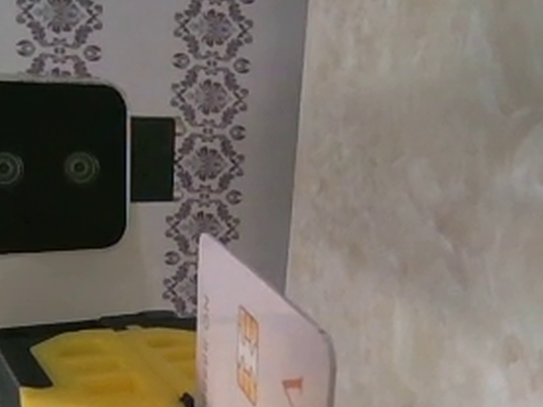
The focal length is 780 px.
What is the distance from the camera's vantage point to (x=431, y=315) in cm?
42.8

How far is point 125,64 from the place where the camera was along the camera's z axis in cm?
69.8

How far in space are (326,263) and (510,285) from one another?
258mm

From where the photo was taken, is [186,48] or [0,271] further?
[186,48]

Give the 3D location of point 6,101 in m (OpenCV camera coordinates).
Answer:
(-0.061, -0.023, 0.184)

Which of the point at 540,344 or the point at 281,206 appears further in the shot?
the point at 281,206

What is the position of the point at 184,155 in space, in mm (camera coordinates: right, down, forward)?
(-79, -43, 720)

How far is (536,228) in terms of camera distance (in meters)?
0.34

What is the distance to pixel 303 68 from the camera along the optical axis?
736 millimetres

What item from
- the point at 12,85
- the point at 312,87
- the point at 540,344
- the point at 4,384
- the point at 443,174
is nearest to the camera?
the point at 4,384

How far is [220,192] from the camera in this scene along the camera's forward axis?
2.405 ft

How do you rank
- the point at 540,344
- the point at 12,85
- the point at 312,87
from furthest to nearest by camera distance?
1. the point at 312,87
2. the point at 540,344
3. the point at 12,85

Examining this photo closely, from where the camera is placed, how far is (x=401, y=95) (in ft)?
1.59

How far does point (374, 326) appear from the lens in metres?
0.50

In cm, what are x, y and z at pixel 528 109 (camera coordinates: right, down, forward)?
(11.3, -4.0, 35.1)

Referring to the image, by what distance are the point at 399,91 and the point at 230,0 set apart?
277 mm

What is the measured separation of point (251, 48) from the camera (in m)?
0.72

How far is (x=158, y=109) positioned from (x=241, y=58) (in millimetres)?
88

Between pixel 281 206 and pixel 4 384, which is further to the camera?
pixel 281 206

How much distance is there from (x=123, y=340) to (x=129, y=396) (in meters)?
0.04

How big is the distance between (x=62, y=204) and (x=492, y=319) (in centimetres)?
24.1

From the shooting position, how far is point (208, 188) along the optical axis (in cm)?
72.9
